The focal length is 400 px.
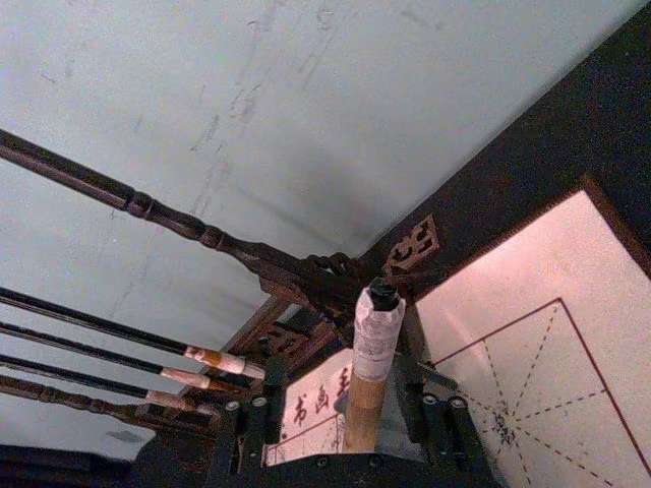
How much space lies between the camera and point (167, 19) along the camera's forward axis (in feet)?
0.811

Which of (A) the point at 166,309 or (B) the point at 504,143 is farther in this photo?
(A) the point at 166,309

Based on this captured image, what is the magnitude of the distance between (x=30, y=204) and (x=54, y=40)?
0.544ft

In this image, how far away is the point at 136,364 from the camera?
29.8 centimetres

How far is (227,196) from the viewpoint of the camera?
1.157ft

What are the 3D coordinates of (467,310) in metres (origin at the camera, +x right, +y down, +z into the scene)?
(0.094, 0.043, 0.261)

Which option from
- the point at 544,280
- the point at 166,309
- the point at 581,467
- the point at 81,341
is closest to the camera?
the point at 581,467

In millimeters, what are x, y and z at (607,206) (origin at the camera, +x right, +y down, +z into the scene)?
(149, -20, 207)

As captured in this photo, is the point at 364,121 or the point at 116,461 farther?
the point at 116,461

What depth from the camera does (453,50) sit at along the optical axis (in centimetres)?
26.6

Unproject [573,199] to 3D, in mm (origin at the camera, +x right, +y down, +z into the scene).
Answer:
(143, -25, 226)

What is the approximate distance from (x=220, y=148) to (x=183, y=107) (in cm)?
4.1

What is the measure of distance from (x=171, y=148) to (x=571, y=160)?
28.2 centimetres

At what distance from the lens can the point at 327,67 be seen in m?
0.272

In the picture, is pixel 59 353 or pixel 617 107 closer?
pixel 617 107

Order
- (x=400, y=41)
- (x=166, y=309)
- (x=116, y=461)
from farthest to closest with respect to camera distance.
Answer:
(x=116, y=461)
(x=166, y=309)
(x=400, y=41)

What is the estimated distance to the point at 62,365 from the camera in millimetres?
576

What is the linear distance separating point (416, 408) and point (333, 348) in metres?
0.235

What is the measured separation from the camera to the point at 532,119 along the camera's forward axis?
0.930 ft

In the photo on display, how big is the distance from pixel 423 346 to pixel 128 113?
272 mm

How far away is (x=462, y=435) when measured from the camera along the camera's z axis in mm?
123

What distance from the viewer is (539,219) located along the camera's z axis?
0.240m

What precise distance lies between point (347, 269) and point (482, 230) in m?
0.099
